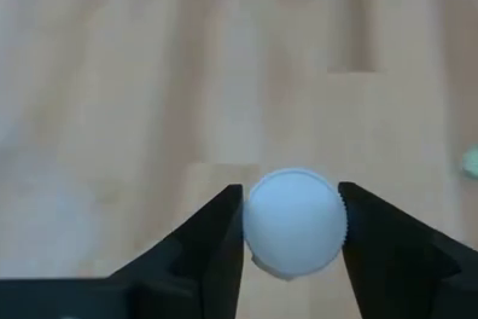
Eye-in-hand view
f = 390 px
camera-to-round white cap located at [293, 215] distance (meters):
0.09
